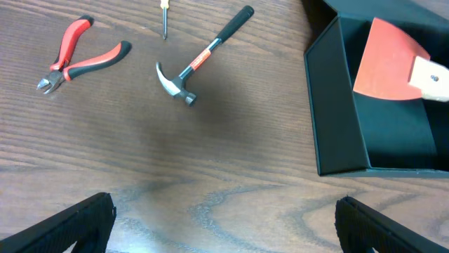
1. Suppose a haze effect is added that grows stronger toward the top of the picture; which of the screwdriver at (164, 20) or the hammer at (173, 86) looks hazier?
the screwdriver
2. Imagine a barrier running down the right edge of the frame. Which would be nearer to it sideways, the hammer at (173, 86) or the pliers at (63, 73)?
the hammer
3. Counting objects from the left edge of the photo, would the screwdriver at (164, 20) be counted before the scraper at (400, 76)?
yes
4. If the robot kept only the left half of the image, would the pliers at (63, 73) still be visible?
yes
5. Would packing the hammer at (173, 86) away shrink the tally of items left of the gripper in the camera's view?
yes
